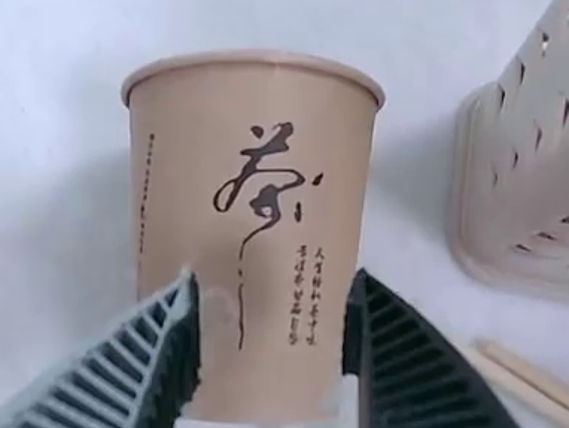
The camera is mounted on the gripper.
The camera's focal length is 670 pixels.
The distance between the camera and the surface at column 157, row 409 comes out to 100 mm.
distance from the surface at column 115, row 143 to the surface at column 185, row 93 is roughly 81 mm
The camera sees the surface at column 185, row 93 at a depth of 156 mm.
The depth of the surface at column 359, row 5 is 245 mm.
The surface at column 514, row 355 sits 216 mm from the camera.
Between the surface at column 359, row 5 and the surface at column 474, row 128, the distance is 63 mm.
